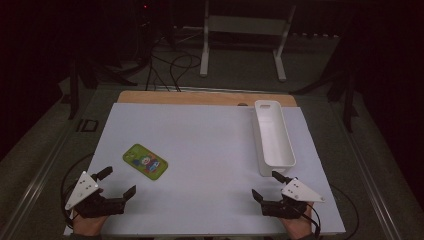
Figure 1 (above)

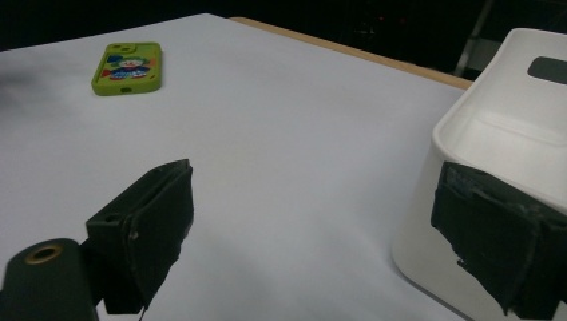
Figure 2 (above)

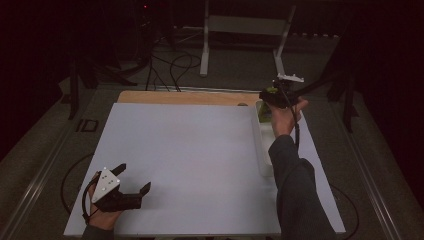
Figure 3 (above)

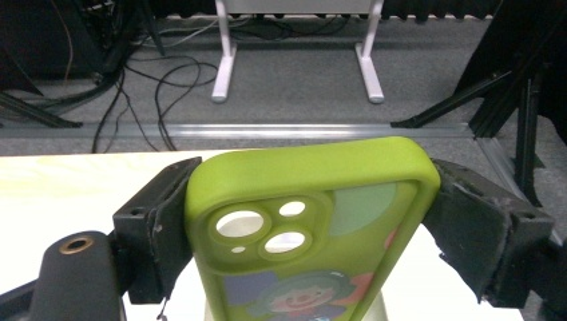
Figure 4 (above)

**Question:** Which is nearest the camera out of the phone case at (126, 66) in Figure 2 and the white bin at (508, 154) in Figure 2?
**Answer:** the white bin

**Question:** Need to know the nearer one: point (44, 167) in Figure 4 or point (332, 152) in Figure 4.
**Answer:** point (332, 152) in Figure 4

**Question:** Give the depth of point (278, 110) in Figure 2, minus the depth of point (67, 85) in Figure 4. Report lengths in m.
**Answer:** -1.047 m

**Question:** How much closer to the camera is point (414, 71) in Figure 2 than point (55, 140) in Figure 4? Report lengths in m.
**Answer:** 0.730 m

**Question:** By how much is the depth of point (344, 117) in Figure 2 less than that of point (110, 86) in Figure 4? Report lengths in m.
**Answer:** 1.088 m

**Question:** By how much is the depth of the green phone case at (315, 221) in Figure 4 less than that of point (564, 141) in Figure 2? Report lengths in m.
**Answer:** 0.206 m

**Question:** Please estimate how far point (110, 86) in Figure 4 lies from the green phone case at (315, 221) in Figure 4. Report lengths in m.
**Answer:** ~1.625 m

